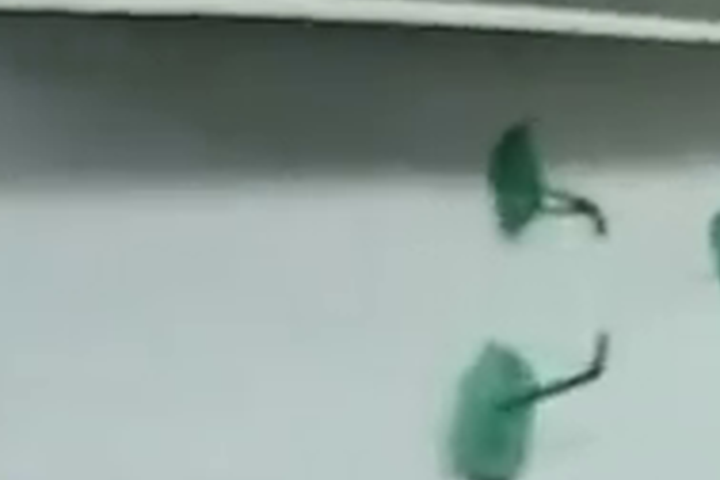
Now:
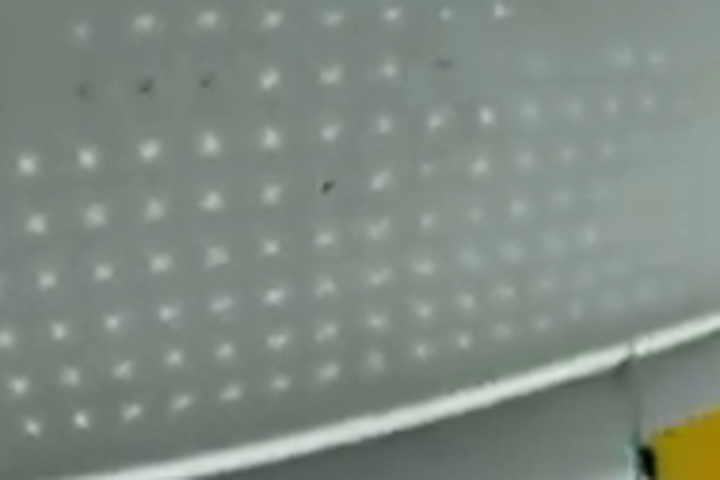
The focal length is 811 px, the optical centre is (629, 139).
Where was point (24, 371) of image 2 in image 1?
out of view
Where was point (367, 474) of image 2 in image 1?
[473, 64]
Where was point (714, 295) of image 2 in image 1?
out of view
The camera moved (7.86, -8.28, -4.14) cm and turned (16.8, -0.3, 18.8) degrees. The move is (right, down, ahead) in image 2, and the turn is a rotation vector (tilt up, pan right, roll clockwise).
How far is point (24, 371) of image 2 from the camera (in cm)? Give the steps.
Same point in image 1: out of view, so can't triangulate
Depth ≈ 26.8 cm
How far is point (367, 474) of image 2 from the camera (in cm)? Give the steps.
Same point in image 1: (473, 64)
Lens distortion: too large to triangulate
Depth ≈ 37.6 cm
